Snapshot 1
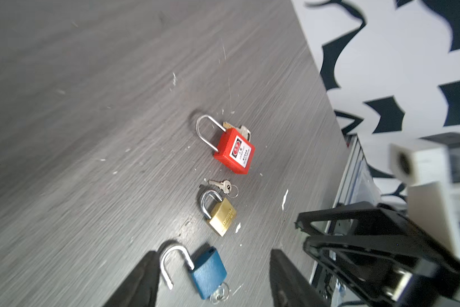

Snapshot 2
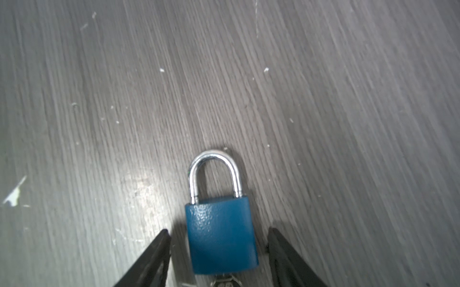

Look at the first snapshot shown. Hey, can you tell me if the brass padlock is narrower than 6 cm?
Yes
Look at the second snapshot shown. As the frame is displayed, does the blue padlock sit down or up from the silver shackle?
Down
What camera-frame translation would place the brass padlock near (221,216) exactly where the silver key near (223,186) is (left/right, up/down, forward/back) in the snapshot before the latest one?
0 cm to the right, 3 cm up and 1 cm forward
